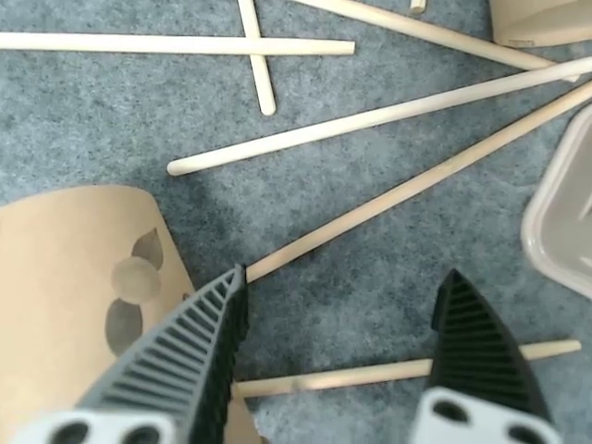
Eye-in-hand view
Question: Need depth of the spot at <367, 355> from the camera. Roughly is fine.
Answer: 16 cm.

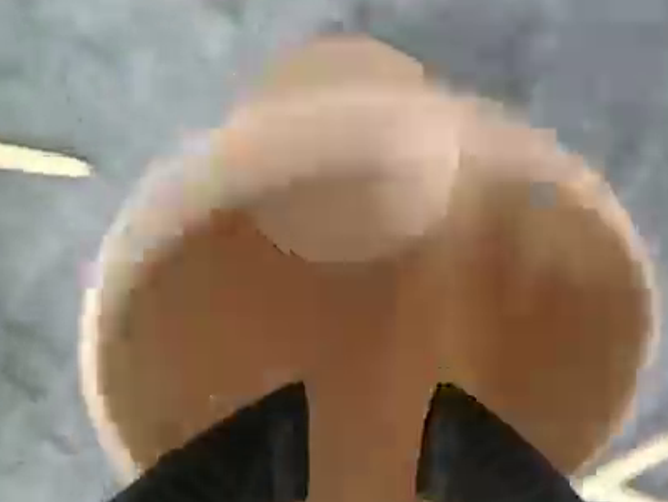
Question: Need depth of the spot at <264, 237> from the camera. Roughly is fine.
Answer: 19 cm.

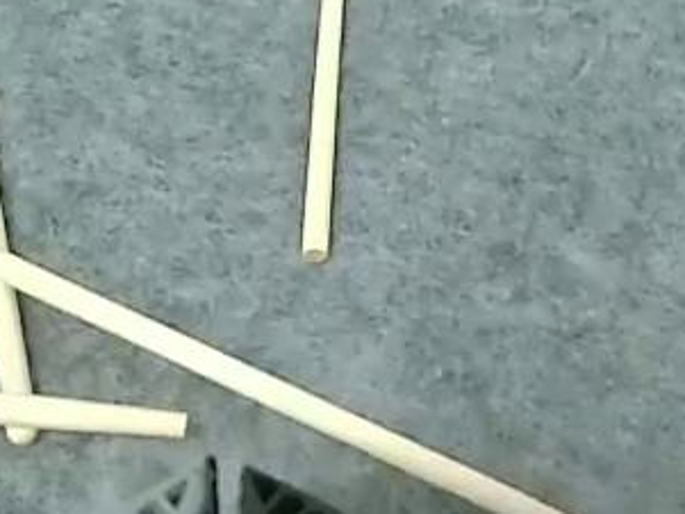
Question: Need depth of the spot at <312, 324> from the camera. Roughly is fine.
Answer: 21 cm.

